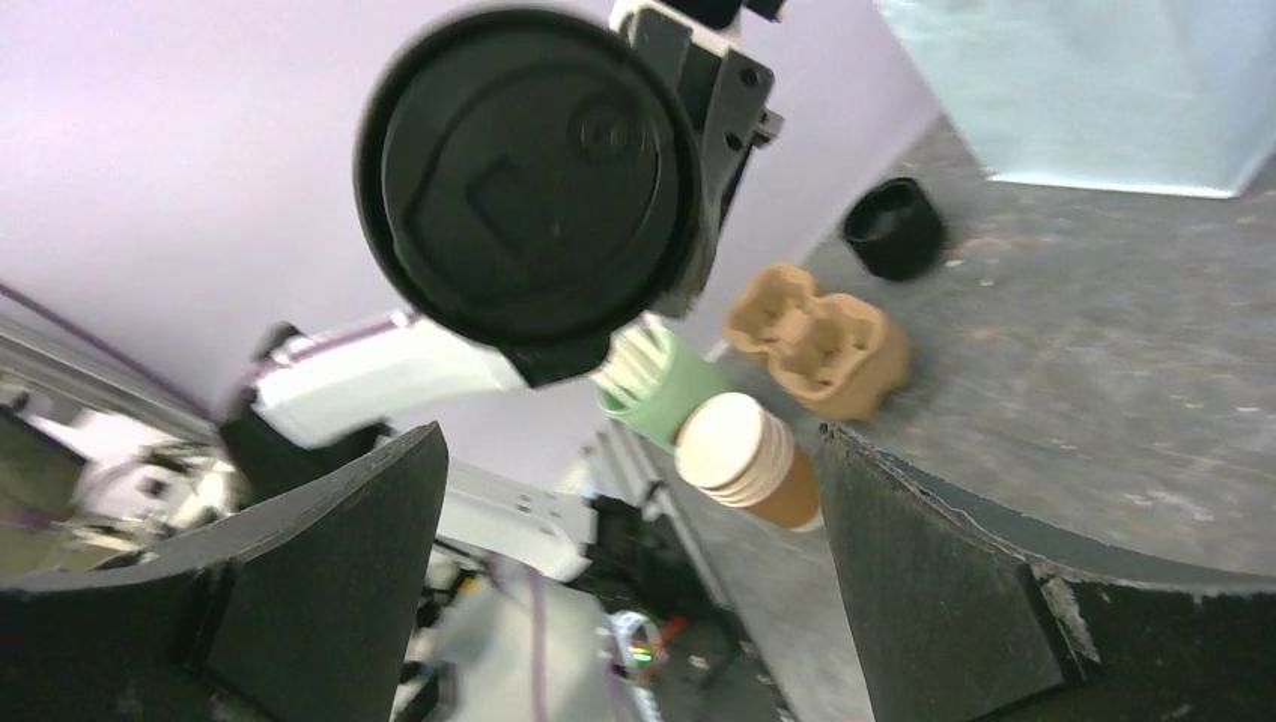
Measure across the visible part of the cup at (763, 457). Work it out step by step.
Physical size ≈ 8.1 cm
Edge pixels: (730, 506), (786, 426)
Size in the image = √((786 - 730)² + (506 - 426)²) = 98 px
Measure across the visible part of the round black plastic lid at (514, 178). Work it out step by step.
Physical size ≈ 8.4 cm
Edge pixels: (357, 178), (698, 178)
Size in the image = 698 - 357 = 341 px
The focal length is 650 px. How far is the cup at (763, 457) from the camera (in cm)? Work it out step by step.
Distance from the camera = focal length × physical size / size in the image = 650 × 8.1 / 98 = 53.7 cm
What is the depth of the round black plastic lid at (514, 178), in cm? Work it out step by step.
Distance from the camera = focal length × physical size / size in the image = 650 × 8.4 / 341 = 16.0 cm
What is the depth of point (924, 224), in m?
0.62
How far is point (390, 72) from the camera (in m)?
0.15
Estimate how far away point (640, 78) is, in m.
0.16
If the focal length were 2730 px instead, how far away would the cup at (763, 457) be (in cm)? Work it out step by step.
Distance from the camera = focal length × physical size / size in the image = 2730 × 8.1 / 98 = 225.6 cm
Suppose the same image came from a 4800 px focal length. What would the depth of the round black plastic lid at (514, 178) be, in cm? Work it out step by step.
Distance from the camera = focal length × physical size / size in the image = 4800 × 8.4 / 341 = 118.2 cm
